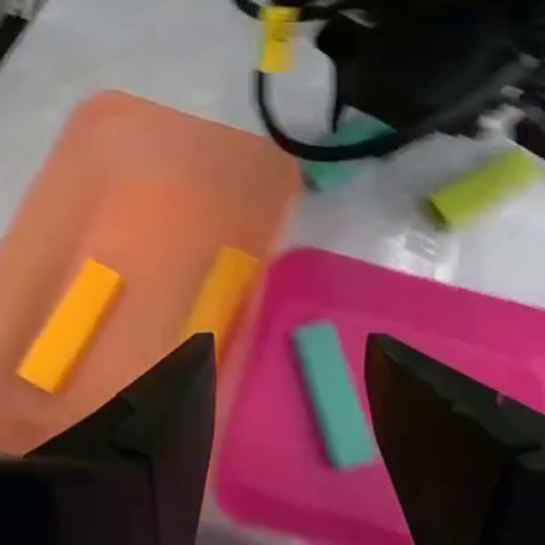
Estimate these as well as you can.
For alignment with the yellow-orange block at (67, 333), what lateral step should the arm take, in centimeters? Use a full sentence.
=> The lateral move that lines the hand up with the yellow-orange block at (67, 333) is 11.1 centimeters left.
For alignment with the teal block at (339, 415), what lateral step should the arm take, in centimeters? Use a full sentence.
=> The lateral move that lines the hand up with the teal block at (339, 415) is 4.3 centimeters right.
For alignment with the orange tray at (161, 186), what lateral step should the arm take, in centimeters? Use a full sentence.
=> The lateral move that lines the hand up with the orange tray at (161, 186) is 6.5 centimeters left.
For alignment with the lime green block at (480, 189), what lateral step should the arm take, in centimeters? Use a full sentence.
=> The lateral move that lines the hand up with the lime green block at (480, 189) is 14.5 centimeters right.
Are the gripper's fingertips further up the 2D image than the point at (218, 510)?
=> Yes.
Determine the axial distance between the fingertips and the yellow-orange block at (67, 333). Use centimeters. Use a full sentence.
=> For the fingertips to be even with the yellow-orange block at (67, 333), the arm must advance 15.6 centimeters.
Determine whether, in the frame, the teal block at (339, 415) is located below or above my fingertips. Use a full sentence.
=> The teal block at (339, 415) appears below the fingertips in the frame.
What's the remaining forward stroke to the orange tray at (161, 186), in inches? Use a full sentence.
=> The remaining forward travel before the fingers are even with the orange tray at (161, 186) is 9.3 inches.
